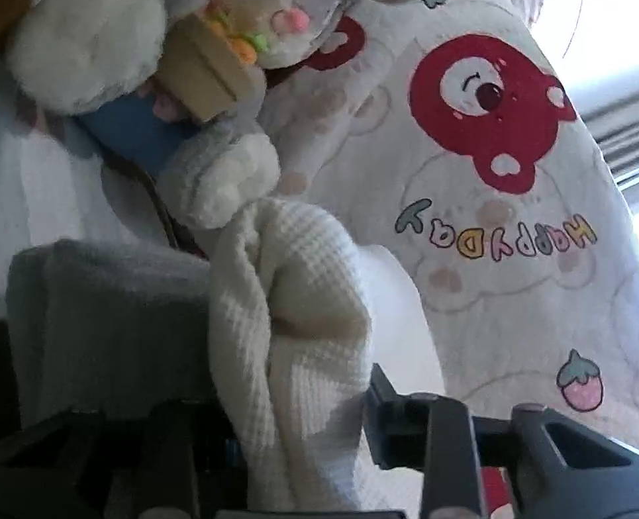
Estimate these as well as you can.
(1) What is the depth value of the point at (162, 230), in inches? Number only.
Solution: 17.2
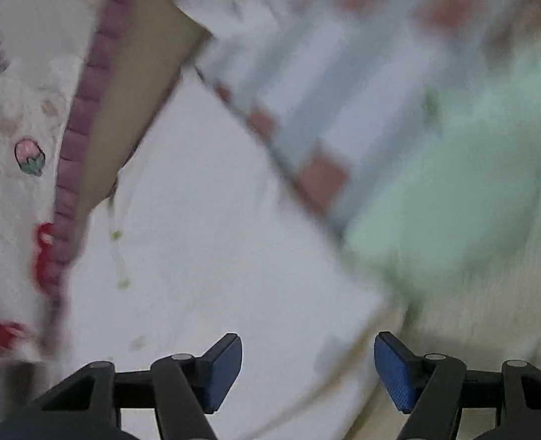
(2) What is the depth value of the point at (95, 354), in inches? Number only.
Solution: 19.8
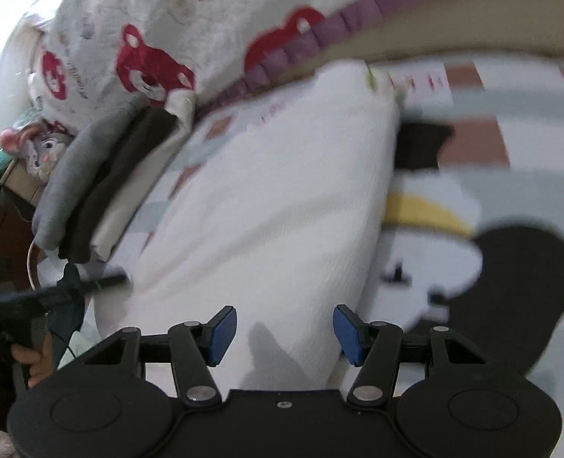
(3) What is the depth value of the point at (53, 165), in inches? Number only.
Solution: 26.9
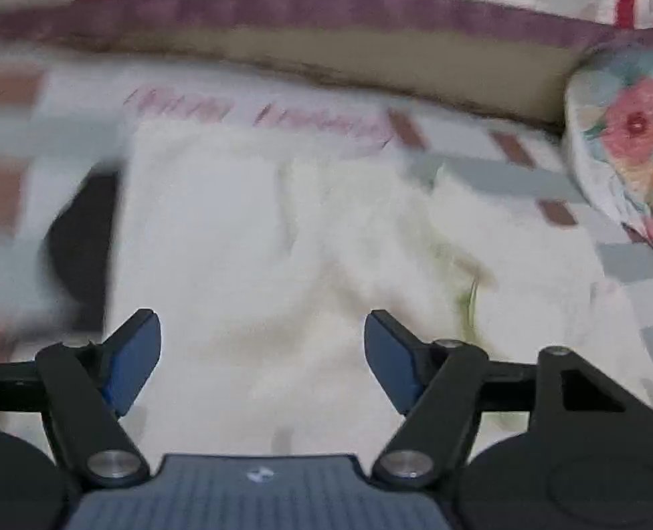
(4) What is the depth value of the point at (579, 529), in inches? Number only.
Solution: 2.0
